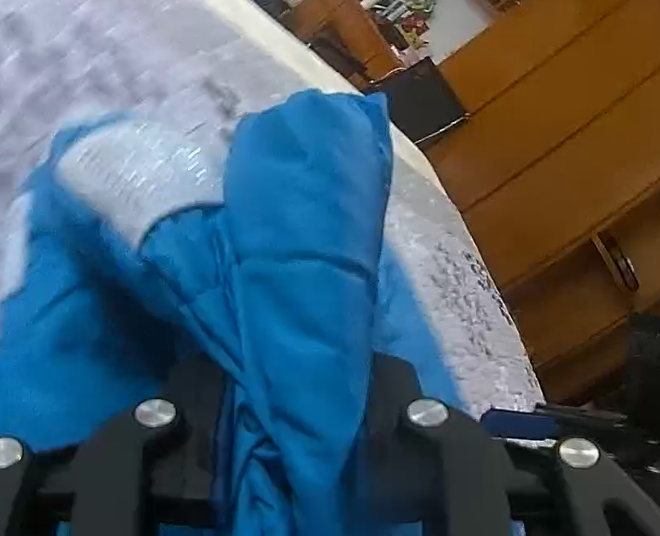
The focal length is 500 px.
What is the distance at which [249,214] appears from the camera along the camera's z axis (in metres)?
0.102

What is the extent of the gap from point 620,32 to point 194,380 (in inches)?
89.04

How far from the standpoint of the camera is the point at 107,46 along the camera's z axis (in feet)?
1.044

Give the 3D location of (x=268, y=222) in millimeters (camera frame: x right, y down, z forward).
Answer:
(-12, -9, 100)

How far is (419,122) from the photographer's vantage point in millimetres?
2117

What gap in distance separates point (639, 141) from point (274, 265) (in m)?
1.986

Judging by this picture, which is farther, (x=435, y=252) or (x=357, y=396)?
(x=435, y=252)

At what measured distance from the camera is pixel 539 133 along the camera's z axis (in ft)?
6.131

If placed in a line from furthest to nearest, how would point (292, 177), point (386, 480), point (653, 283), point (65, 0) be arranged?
point (653, 283), point (65, 0), point (292, 177), point (386, 480)

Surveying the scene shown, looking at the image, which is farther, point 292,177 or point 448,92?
point 448,92

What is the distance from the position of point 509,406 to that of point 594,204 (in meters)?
1.344

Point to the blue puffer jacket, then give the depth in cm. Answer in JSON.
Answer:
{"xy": [286, 281], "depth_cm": 9.6}

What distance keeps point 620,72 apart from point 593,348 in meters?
1.129

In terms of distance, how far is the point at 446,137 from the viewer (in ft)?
6.961

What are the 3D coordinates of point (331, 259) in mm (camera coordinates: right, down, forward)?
(0, -2, 97)

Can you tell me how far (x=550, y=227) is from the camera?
70.52 inches

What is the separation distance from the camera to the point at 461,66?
7.045 ft

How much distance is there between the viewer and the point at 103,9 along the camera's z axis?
33.6 centimetres
